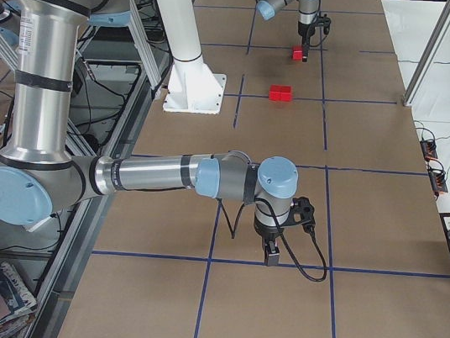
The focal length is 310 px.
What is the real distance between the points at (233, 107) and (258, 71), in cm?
28.4
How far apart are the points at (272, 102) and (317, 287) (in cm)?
85.4
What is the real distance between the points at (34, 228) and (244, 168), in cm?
189.5
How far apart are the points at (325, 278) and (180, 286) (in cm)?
45.6
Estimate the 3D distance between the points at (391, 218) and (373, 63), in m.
0.907
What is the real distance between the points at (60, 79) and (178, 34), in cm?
71.2
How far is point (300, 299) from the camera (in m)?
0.953
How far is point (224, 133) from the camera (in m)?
1.344
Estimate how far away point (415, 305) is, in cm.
94.0
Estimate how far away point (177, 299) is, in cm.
95.4
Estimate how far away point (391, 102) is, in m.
1.459
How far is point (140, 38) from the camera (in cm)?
124.4
